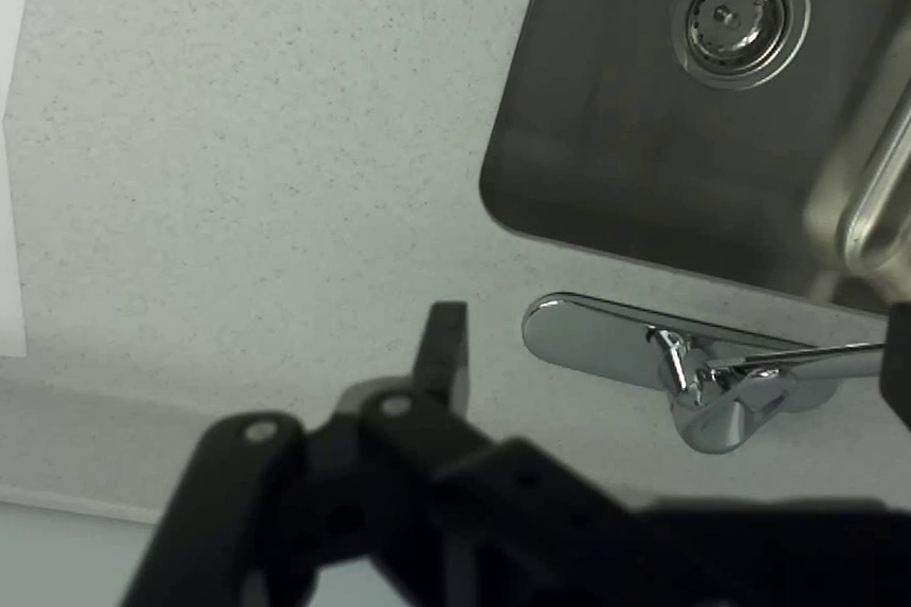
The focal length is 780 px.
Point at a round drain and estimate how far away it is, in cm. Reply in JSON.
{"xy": [742, 11], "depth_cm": 66.8}
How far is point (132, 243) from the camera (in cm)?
54.1
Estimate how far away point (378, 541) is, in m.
0.117
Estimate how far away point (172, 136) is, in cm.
50.8
